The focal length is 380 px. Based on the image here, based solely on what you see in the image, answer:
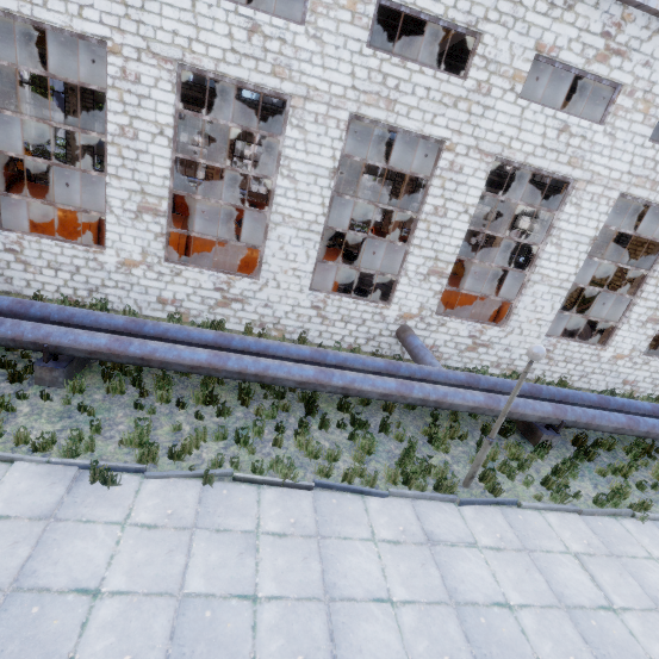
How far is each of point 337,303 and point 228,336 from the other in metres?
4.60

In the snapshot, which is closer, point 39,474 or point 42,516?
point 42,516

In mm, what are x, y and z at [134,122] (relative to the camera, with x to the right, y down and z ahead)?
(-5079, -5355, 9924)

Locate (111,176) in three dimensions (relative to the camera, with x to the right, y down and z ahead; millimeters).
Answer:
(-5947, -4132, 10341)

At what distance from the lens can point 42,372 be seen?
25.2ft

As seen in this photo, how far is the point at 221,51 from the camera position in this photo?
962 cm

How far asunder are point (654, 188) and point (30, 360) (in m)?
18.2

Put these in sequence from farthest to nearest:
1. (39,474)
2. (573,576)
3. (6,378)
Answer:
1. (6,378)
2. (573,576)
3. (39,474)

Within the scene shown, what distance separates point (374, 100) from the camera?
10.5 metres

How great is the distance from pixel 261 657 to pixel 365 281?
18.5 meters

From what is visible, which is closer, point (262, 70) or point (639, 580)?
point (639, 580)

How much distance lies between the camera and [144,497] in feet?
19.7

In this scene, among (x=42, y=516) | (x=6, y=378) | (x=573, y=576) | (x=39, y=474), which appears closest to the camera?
(x=42, y=516)

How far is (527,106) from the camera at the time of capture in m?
11.2

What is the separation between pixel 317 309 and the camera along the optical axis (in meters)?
12.7

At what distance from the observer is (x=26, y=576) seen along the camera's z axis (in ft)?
15.0

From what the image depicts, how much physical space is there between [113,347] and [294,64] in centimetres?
825

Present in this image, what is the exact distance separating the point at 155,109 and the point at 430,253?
8773 millimetres

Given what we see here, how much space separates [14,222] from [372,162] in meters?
12.3

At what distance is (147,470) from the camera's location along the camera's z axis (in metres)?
6.52

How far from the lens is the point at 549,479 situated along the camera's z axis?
350 inches

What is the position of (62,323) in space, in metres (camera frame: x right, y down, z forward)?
(-5.96, -0.12, 8.32)

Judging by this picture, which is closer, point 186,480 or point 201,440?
point 186,480
